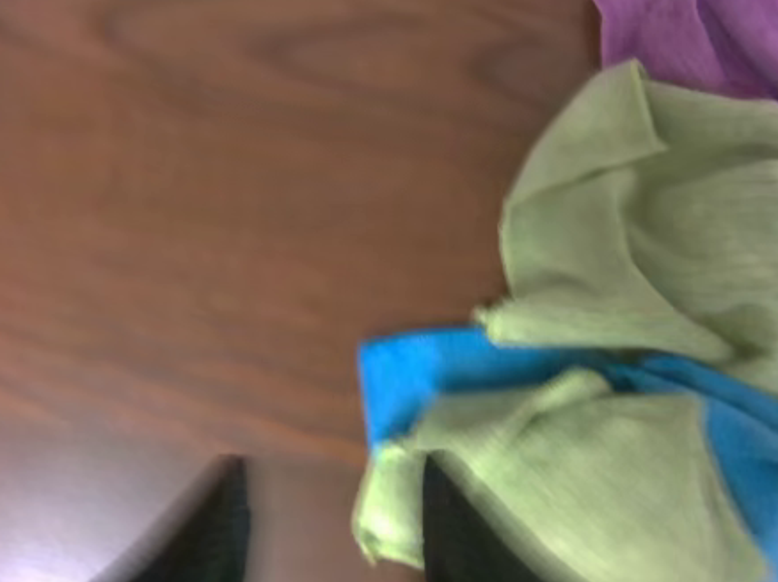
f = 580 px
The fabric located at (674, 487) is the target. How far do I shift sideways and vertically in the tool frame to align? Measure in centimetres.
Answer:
right by 14.9 cm; down by 11.1 cm
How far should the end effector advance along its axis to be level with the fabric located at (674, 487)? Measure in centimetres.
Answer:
11.7 cm
